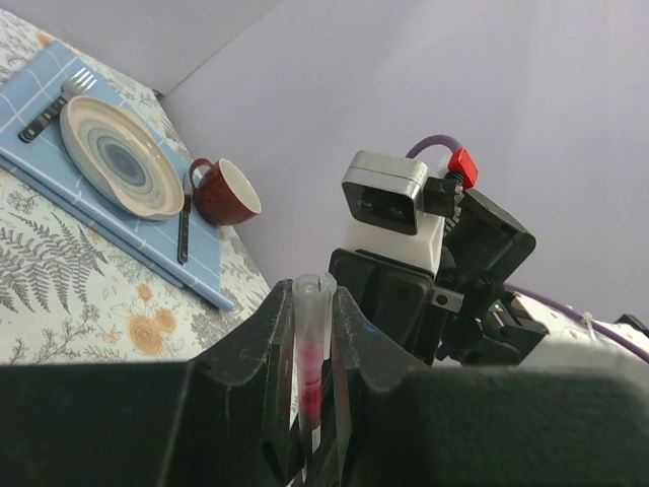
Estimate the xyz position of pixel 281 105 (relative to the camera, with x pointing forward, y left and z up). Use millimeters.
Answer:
(817, 72, 292)

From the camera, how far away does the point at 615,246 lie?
2.161 feet

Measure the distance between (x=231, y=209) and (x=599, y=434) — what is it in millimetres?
638

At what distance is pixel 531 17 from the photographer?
692mm

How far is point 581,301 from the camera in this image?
67.7cm

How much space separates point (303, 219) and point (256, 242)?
0.111m

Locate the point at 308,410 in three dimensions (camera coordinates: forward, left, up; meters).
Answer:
(0.161, 0.003, -0.066)

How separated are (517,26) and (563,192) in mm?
305

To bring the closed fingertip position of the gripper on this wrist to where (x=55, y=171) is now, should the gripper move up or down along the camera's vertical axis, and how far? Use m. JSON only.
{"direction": "up", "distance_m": 0.096}

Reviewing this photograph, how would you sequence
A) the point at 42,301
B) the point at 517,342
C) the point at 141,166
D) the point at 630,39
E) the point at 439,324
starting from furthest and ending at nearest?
the point at 630,39 > the point at 141,166 > the point at 42,301 > the point at 517,342 > the point at 439,324

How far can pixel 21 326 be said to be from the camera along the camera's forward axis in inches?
11.52

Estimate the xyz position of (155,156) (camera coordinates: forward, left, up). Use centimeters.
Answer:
(61.0, 24.8, 13.9)

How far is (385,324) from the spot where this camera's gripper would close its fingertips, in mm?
79

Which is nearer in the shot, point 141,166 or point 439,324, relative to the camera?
point 439,324

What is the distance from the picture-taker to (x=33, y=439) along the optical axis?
30 millimetres

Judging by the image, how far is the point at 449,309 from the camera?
21.9 cm

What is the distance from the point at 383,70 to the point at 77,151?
56.5 centimetres

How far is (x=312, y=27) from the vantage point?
0.802 meters

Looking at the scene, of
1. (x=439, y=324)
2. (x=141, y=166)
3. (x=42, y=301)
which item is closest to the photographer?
(x=439, y=324)

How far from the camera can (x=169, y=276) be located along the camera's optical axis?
0.480 m

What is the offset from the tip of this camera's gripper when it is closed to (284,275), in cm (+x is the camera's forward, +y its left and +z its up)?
(65.7, 6.4, -3.9)

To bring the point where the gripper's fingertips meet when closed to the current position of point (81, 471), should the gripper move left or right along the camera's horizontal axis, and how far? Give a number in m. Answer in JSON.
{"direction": "left", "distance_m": 0.016}

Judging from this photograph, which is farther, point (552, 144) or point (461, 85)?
point (461, 85)

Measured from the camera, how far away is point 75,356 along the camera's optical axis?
319 millimetres

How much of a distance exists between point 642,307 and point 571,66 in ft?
1.392

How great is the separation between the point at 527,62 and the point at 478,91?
9.3cm
